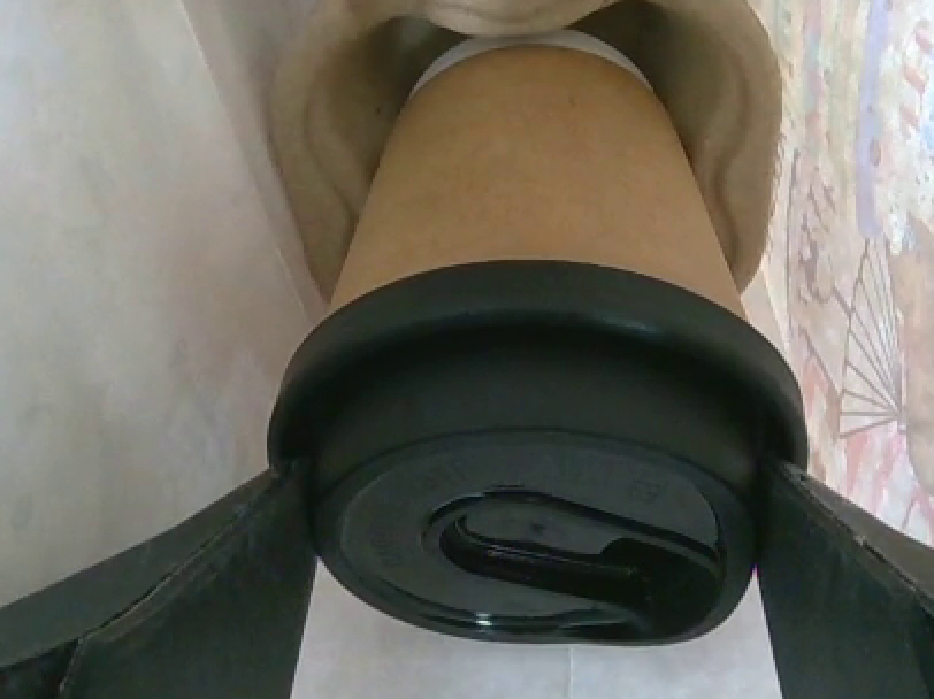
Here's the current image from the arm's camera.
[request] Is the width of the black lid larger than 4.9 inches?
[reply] No.
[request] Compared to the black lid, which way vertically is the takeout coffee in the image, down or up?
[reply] up
